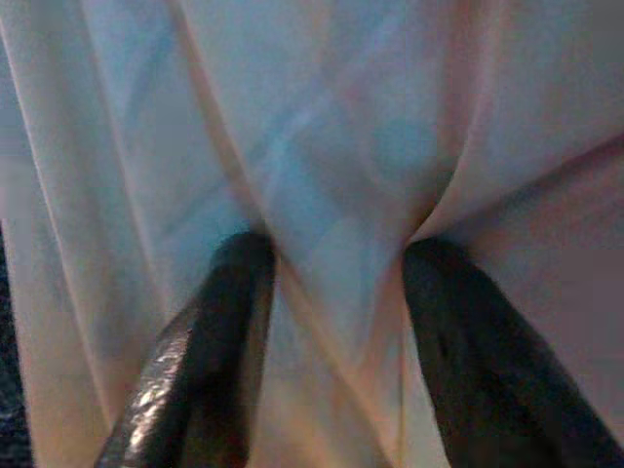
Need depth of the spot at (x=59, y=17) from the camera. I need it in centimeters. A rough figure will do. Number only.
9
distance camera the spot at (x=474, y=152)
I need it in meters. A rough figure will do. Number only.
0.08
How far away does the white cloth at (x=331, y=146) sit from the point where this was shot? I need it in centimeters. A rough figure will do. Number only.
8
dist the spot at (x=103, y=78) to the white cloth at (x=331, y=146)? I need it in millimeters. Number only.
58
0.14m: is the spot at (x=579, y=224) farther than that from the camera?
No
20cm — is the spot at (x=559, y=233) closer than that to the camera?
Yes
